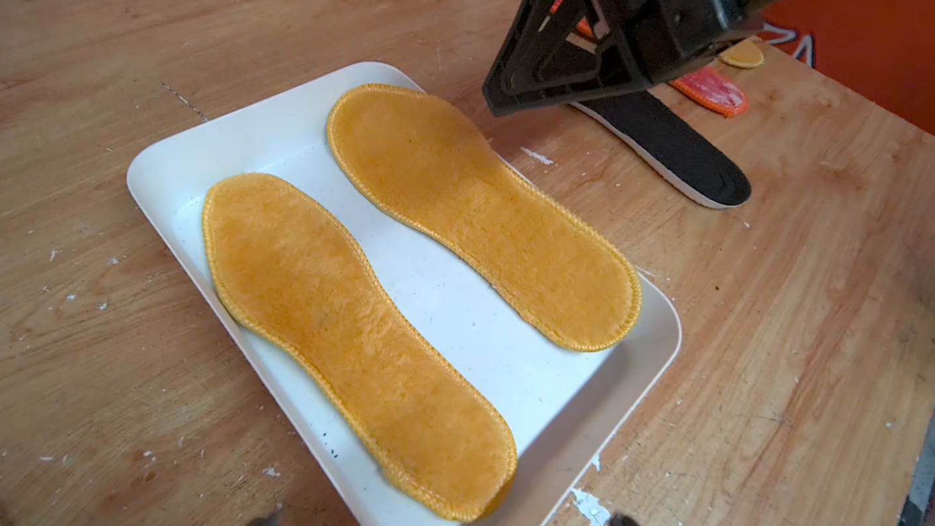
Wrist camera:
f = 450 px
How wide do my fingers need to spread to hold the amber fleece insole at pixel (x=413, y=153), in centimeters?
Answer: approx. 6.4 centimeters
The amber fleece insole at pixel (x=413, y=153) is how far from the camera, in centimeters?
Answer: approx. 29.8 centimeters
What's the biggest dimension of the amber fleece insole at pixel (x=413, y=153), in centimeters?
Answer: approx. 23.1 centimeters
